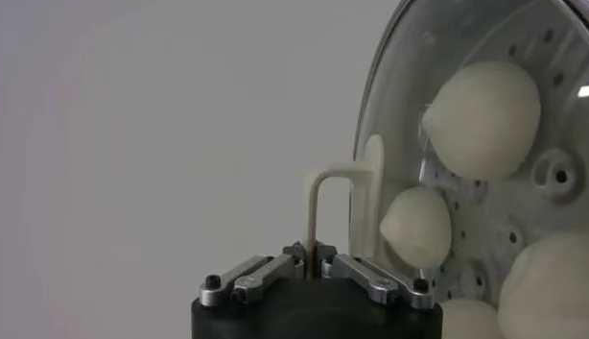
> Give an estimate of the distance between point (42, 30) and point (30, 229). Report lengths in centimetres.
28.3 cm
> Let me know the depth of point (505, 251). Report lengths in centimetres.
21.5 cm
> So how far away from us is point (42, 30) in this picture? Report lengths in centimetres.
43.3 cm
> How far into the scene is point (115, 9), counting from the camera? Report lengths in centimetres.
43.8 cm
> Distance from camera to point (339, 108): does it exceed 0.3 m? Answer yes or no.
yes
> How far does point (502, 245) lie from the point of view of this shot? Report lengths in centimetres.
21.8 cm
